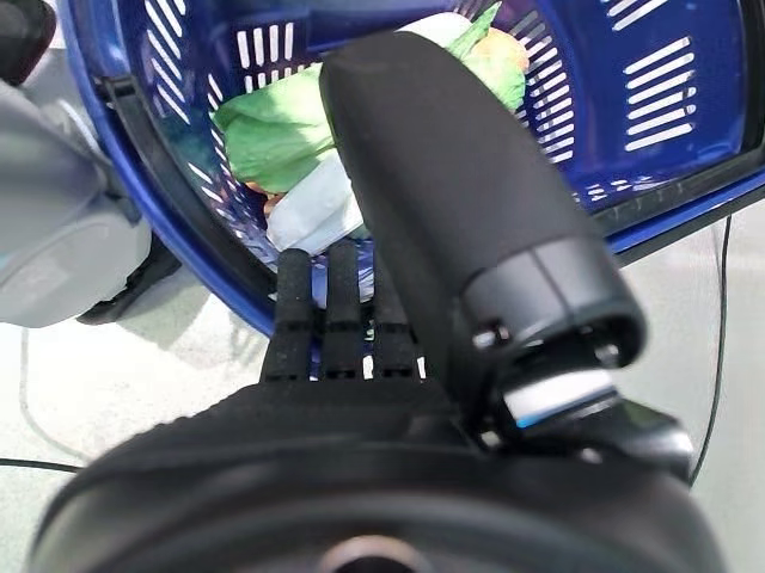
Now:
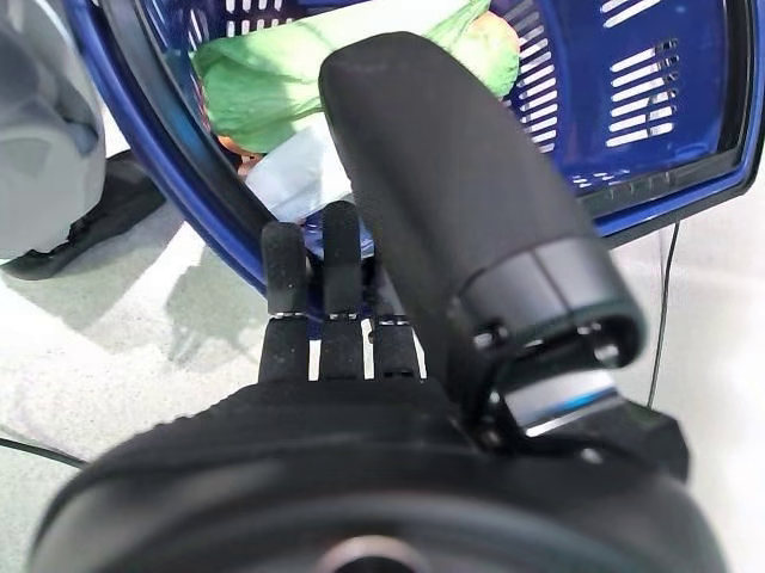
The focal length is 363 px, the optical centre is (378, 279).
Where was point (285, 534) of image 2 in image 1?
on the gripper
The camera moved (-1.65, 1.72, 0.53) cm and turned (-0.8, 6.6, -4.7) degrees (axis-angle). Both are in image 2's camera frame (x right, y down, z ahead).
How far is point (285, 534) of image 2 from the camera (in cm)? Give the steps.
In image 1: it moves with the camera, so can't triangulate
Depth by eye ~ 4.3 cm
